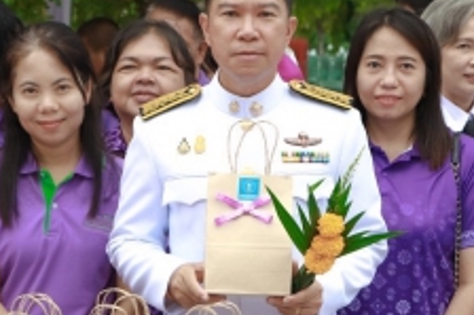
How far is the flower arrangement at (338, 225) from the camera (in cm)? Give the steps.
Edge pixels: (290, 286), (398, 233)
Physical span ≈ 25.1 cm
Span in the image = sqrt((398 - 290)^2 + (286 - 233)^2) = 120 px
Focal length ≈ 1390 px
Depth = focal length * physical span / span in the image = 1390 * 25.1 / 120 = 290.7 cm
